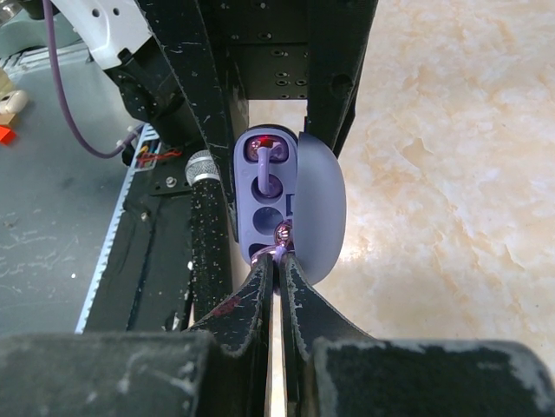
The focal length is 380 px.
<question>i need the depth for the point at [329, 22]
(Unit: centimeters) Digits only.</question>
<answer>12.0</answer>
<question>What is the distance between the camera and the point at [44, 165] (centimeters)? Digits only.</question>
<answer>58.6</answer>
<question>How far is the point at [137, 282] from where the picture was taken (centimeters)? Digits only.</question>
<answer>41.7</answer>
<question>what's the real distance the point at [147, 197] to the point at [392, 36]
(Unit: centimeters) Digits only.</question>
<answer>40.2</answer>
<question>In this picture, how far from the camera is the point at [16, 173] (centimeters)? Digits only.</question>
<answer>59.5</answer>
